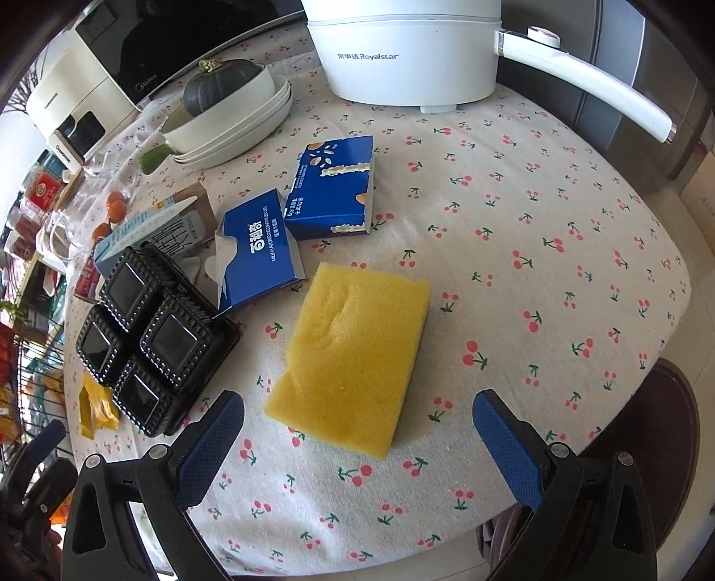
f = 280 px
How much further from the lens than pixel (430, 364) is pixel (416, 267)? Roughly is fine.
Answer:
Looks like 23 mm.
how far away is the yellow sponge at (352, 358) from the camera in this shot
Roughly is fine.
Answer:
Depth: 123 mm.
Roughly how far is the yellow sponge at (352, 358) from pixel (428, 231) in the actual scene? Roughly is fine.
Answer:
My estimate is 104 mm.
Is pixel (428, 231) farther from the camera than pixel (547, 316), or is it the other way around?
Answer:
pixel (428, 231)
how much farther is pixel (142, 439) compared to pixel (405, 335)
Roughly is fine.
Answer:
That's about 52 mm.
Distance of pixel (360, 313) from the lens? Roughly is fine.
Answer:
Estimated at 130 mm.
